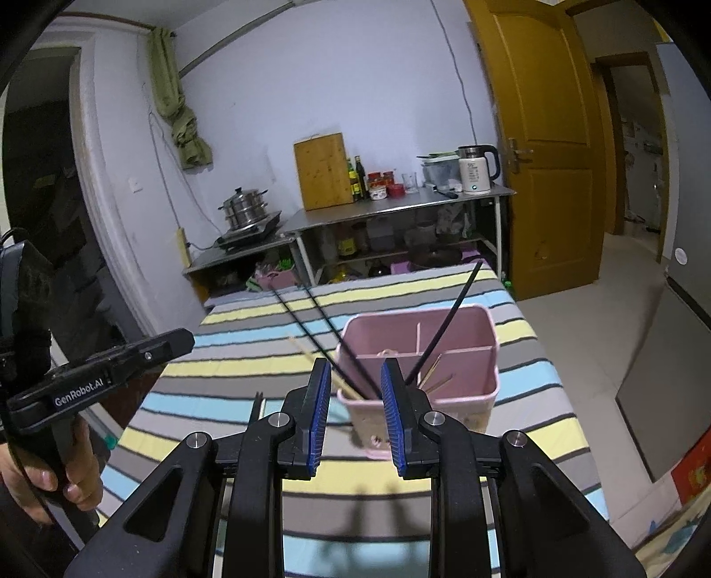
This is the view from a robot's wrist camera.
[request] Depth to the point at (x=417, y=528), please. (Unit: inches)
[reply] 7.6 inches
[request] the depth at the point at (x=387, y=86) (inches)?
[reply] 49.6 inches
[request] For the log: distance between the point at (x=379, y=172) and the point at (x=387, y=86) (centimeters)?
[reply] 57.4 centimeters
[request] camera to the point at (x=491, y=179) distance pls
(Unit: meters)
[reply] 1.125 meters
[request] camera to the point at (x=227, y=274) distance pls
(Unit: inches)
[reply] 61.7 inches
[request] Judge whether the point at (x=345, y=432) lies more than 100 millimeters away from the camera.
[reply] yep
